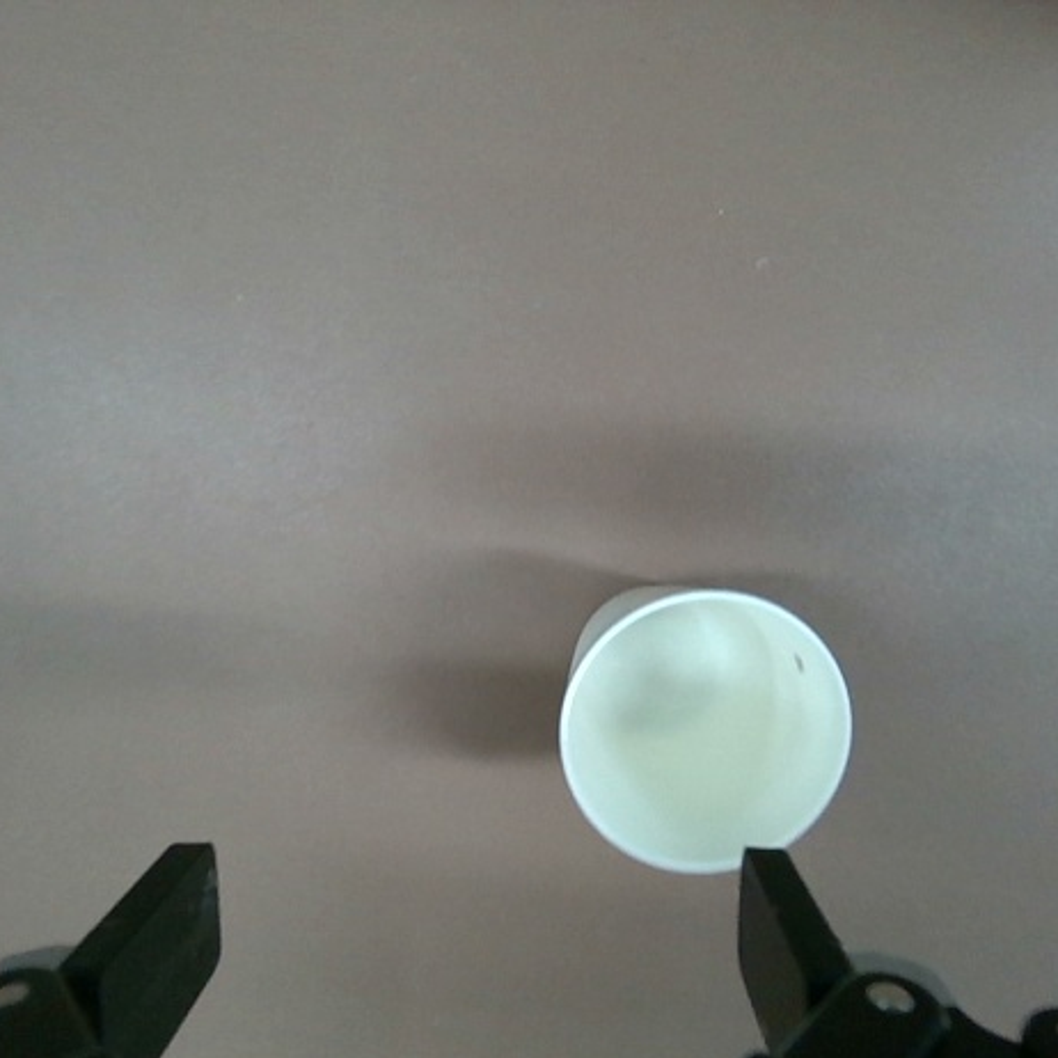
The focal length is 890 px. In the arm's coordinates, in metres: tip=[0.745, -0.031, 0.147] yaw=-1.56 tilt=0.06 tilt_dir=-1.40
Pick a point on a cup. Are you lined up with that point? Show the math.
Cup: at (706, 708)
Spot straight below the gripper: (479, 702)
Error right in the picture ≈ 0.078 m
Error up in the picture ≈ -0.002 m
Picture right, in the arm's axes = (cos(yaw), sin(yaw)) = (cos(-1.56), sin(-1.56)) = (0.011, -1.000)
Picture up, in the arm's axes = (-sin(yaw), cos(yaw)) = (1.000, 0.011)
Move = error right × picture right + error up × picture up = 0.078 × (0.011, -1.000) + (-0.002) × (1.000, 0.011) = (-0.001, -0.078) m
Target = tip + move = (0.745, -0.031) + (-0.001, -0.078) = (0.744, -0.109) m
Distance to move = √((-0.001)² + (-0.078)²) = 0.078 m
Lined up (within 0.02 m)? 0.078 ≥ 0.02, so no
